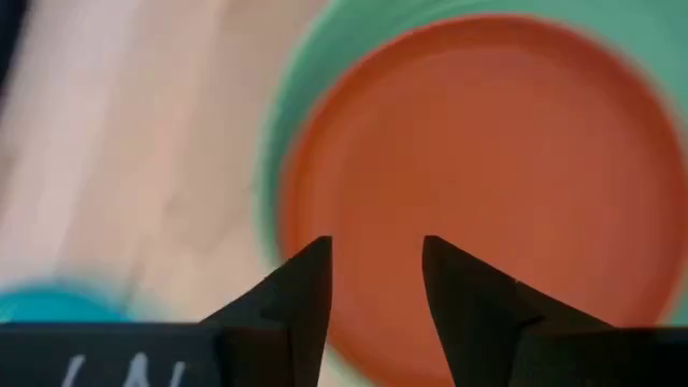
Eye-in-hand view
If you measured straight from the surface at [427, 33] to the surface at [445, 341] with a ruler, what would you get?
16.2 cm
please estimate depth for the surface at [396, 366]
19.6 cm
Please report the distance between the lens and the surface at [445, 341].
9.0 cm
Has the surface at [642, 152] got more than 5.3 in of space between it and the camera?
yes
